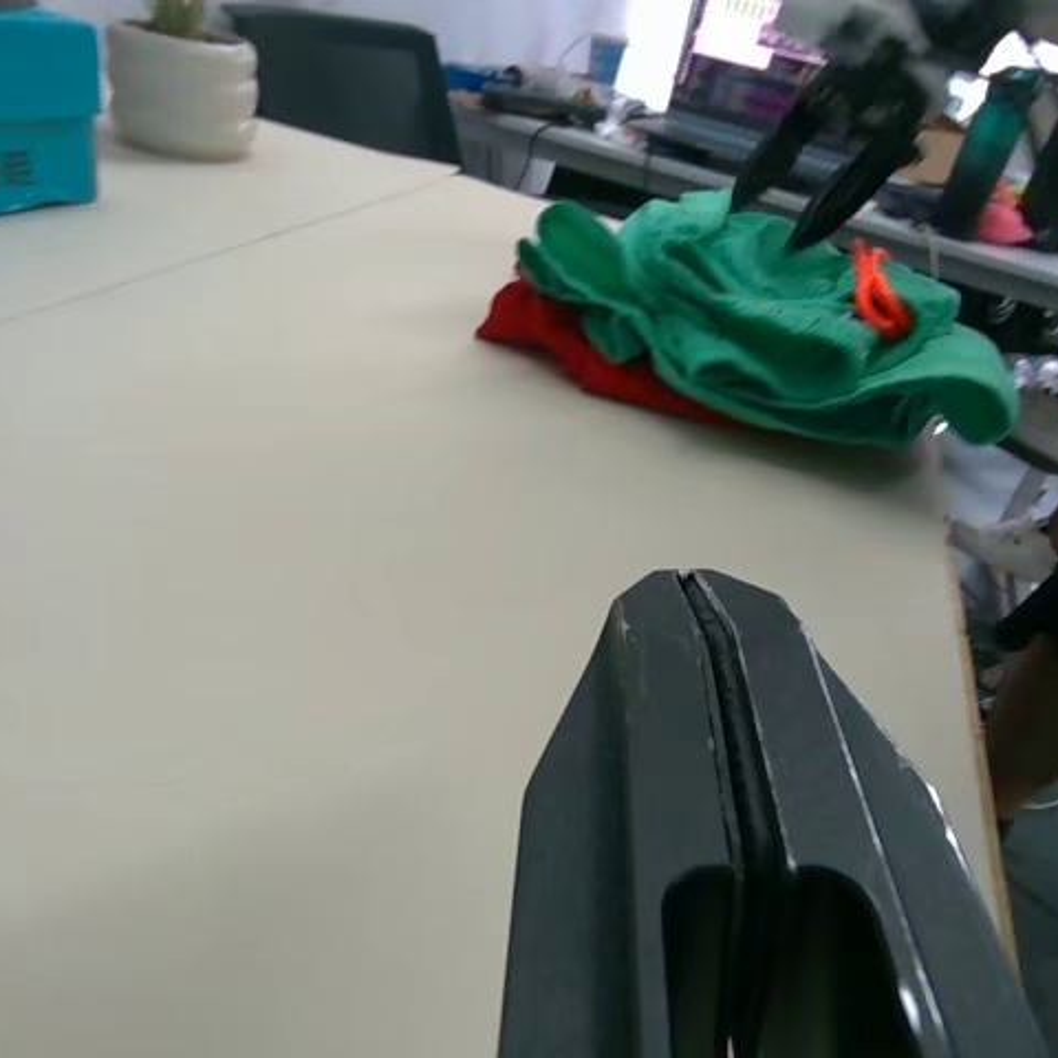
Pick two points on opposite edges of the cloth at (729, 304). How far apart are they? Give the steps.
True span ≈ 24.6 cm
Edge pixels: (538, 224), (1011, 423)
Apparent span = √((1011 − 538)² + (423 − 224)²) = 513 px
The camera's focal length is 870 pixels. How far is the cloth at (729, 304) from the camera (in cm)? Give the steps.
Distance = focal length × true span / apparent span = 870 × 24.6 / 513 = 41.7 cm
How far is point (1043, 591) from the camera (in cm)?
89.8
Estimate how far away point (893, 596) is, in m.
0.32
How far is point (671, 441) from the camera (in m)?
0.39
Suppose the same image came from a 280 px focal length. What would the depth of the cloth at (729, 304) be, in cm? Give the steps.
Distance = focal length × true span / apparent span = 280 × 24.6 / 513 = 13.4 cm
